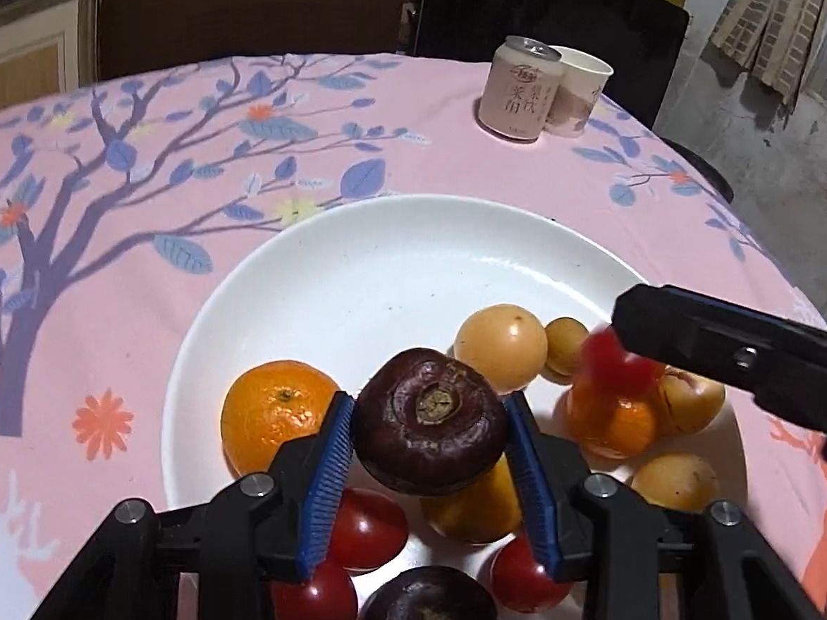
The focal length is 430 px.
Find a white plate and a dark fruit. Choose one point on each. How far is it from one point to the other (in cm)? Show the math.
White plate: pixel (361, 282), depth ~ 21.5 cm
Dark fruit: pixel (427, 419), depth ~ 10.7 cm
Offset across the image ~ 5.0 cm
Depth offset = 21.5 - 10.7 = 10.8 cm
Distance = sqrt(offset across the image**2 + depth offset**2) = sqrt(5.0**2 + 10.8**2) = 11.9 cm
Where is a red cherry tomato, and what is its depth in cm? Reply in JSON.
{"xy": [522, 585], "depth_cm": 11.8}
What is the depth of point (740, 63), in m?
0.999
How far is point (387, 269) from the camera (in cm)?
22.4
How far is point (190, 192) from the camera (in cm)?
25.5
